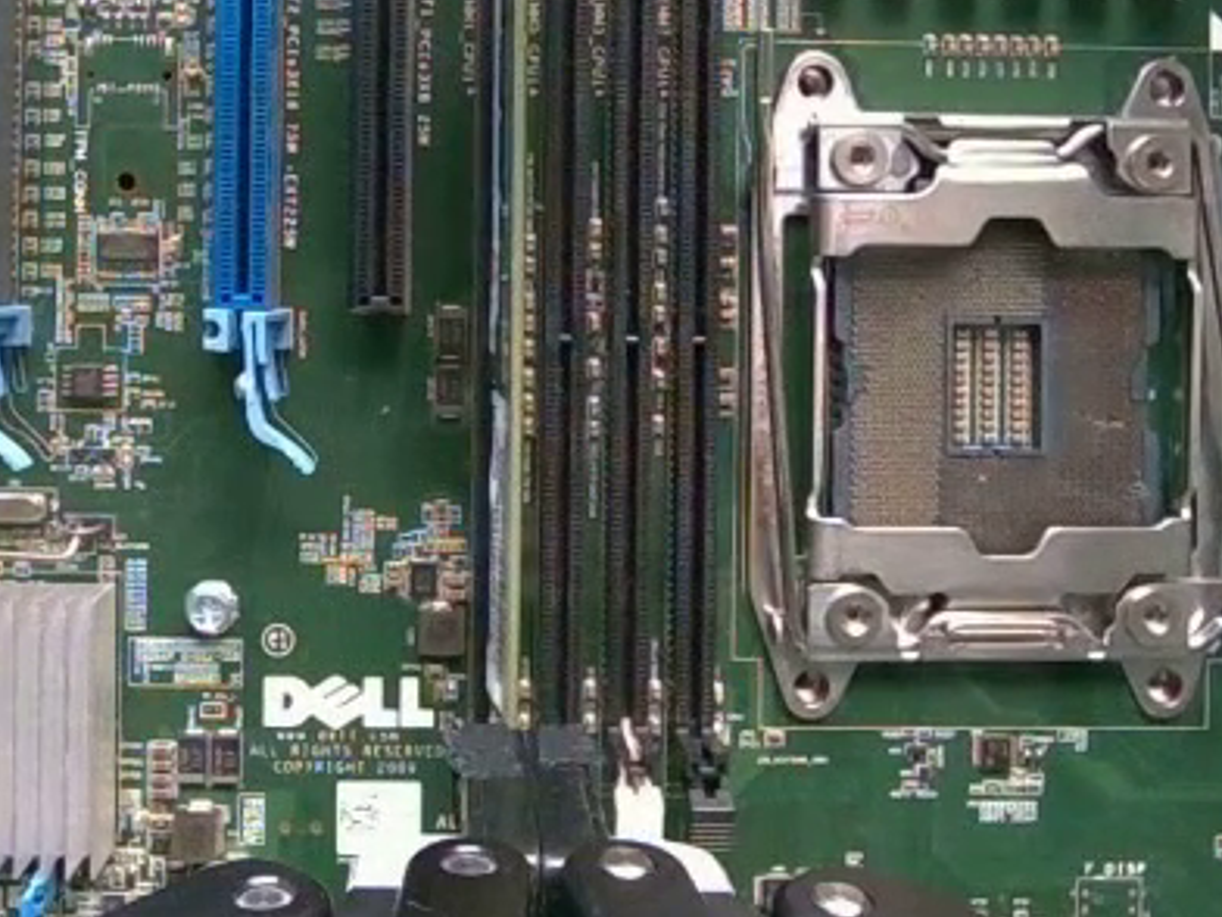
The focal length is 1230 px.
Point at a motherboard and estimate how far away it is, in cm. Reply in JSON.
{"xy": [310, 157], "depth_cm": 19.3}
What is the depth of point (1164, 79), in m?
0.20
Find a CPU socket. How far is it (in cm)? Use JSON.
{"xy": [1002, 382], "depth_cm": 19.3}
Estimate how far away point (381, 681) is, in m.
0.19
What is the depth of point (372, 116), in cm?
18.8
